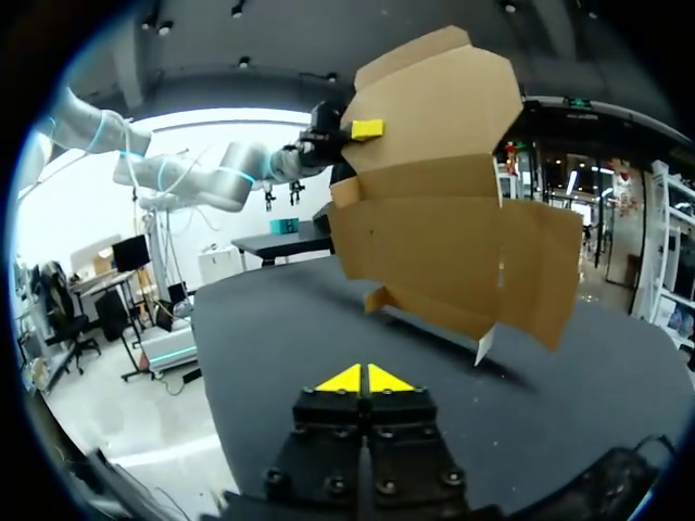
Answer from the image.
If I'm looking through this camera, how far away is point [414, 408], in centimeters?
7.0

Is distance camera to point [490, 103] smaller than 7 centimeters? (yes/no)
no

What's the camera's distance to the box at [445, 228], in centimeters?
22.3

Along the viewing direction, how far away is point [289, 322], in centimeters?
37.2

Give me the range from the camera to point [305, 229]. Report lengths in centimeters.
149.8

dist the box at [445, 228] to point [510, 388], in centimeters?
19.4

